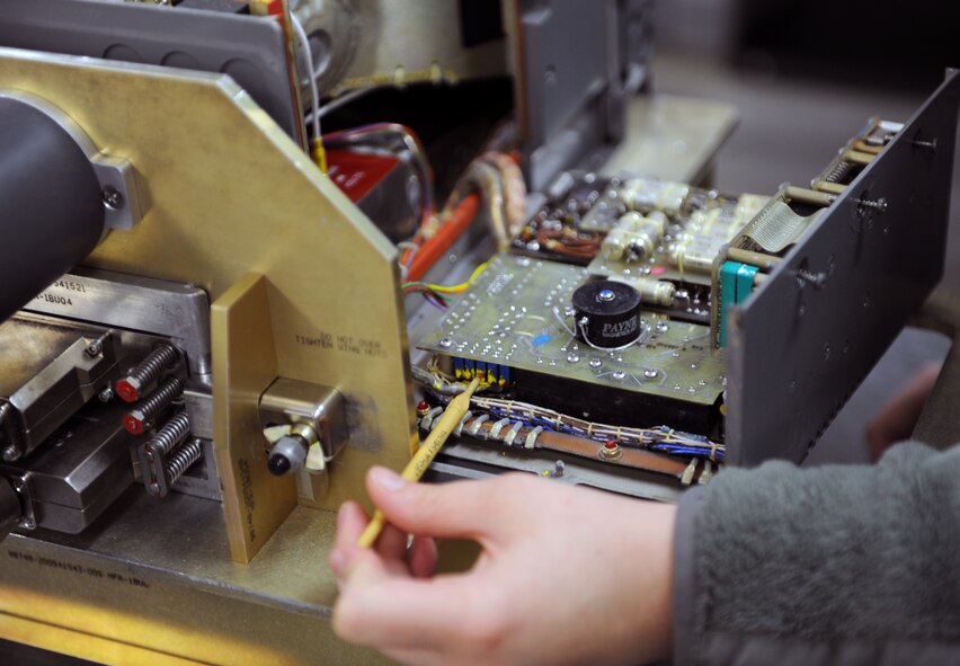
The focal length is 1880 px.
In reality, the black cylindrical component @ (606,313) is 3.7 cm wide.
